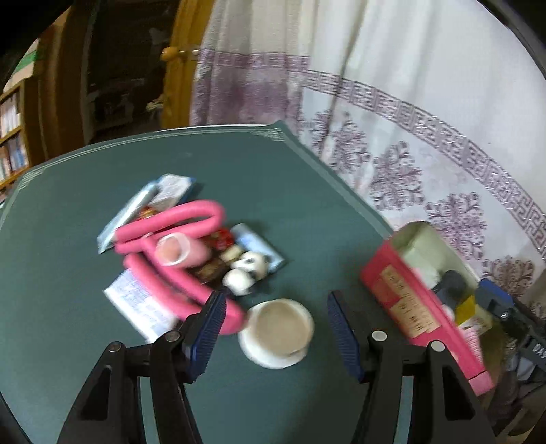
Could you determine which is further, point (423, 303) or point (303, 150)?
point (303, 150)

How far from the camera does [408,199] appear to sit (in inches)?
13.47

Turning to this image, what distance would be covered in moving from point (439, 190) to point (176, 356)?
16.23 inches

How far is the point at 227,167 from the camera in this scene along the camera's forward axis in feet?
1.25

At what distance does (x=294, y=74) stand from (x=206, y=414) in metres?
0.67

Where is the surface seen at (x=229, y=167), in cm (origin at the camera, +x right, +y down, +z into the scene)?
(-8.6, -13.4, 38.2)

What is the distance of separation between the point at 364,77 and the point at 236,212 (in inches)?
14.34

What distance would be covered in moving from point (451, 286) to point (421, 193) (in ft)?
0.58

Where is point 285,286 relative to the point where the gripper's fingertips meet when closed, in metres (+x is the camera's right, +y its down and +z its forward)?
(0.011, 0.018, 0.102)

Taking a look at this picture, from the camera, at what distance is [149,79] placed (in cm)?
209.6

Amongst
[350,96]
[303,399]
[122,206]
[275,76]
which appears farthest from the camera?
[275,76]

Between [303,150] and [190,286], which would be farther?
[303,150]

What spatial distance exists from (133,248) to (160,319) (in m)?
0.08

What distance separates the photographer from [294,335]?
0.17 meters

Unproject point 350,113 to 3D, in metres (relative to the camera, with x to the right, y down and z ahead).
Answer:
(0.156, -0.260, 0.371)

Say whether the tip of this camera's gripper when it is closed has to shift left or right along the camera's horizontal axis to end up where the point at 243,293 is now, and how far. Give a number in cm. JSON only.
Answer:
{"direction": "left", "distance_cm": 3.1}

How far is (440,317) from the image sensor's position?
0.16 meters

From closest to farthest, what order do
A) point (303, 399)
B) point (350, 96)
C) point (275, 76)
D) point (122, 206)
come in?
1. point (303, 399)
2. point (122, 206)
3. point (350, 96)
4. point (275, 76)

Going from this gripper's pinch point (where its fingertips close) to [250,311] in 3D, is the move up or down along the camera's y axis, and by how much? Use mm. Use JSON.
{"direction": "down", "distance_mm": 34}

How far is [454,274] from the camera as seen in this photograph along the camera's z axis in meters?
0.23

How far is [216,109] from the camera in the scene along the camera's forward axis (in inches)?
22.28

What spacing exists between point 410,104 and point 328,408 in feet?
1.47

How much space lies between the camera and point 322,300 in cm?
23.0

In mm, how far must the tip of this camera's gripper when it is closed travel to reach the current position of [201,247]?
92

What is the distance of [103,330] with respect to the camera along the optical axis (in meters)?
0.14

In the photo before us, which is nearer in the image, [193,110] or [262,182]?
[262,182]

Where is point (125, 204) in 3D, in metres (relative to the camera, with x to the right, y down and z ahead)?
(-0.224, -0.051, 0.259)
